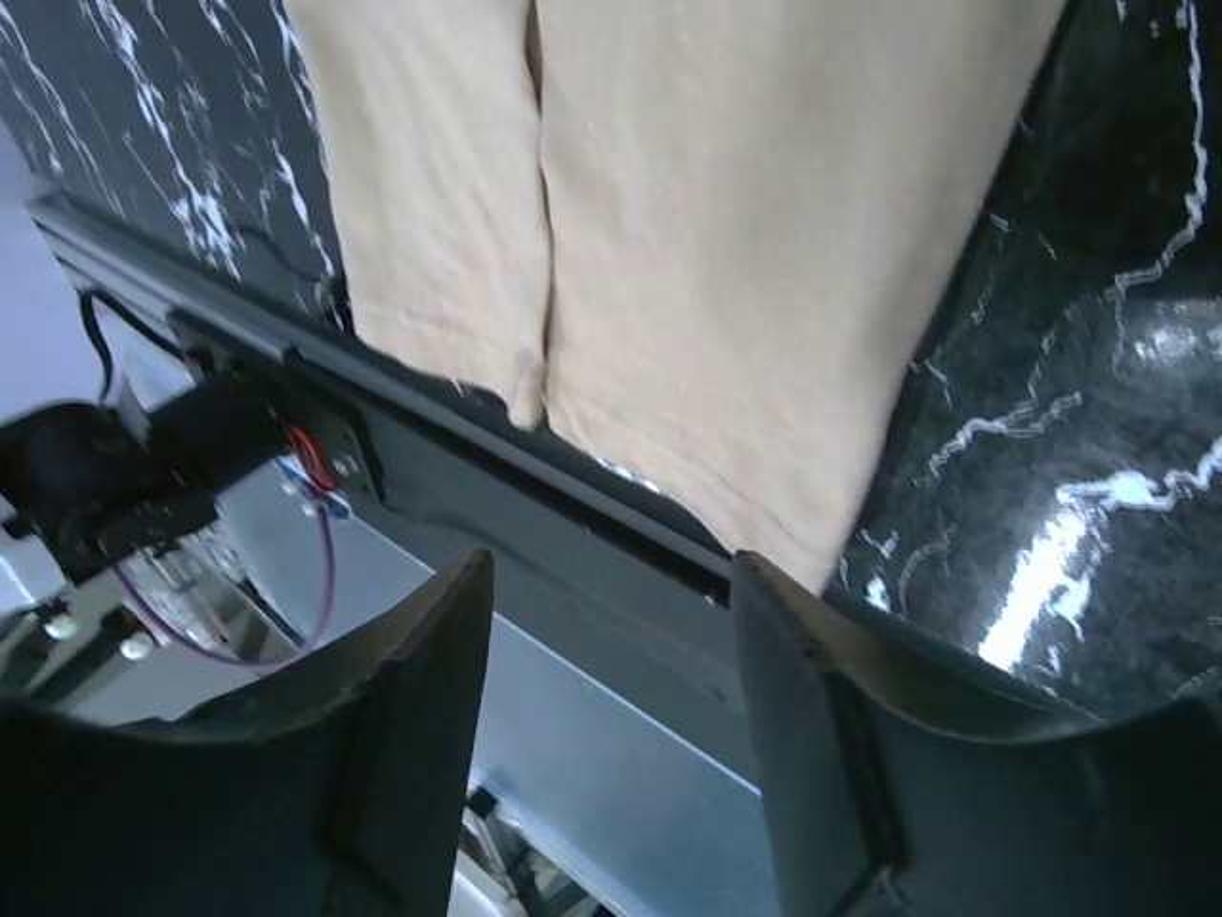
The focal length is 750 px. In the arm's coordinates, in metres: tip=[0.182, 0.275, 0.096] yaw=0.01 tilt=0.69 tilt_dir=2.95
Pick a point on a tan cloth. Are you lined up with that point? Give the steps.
Tan cloth: pixel (770, 167)
Where the gripper would land if lowered straight down: (816, 364)
Error right in the picture ≈ -0.020 m
Error up in the picture ≈ 0.048 m
Picture right, in the arm's axes = (cos(yaw), sin(yaw)) = (cos(0.01), sin(0.01)) = (1.000, 0.010)
Picture up, in the arm's axes = (-sin(yaw), cos(yaw)) = (-0.010, 1.000)
Move = error right × picture right + error up × picture up = -0.020 × (1.000, 0.010) + 0.048 × (-0.010, 1.000) = (-0.020, 0.048) m
Target = tip + move = (0.182, 0.275) + (-0.020, 0.048) = (0.162, 0.323) m
Distance to move = √((-0.020)² + 0.048²) = 0.052 m
Lined up (within 0.02 m)? 0.052 ≥ 0.02, so no
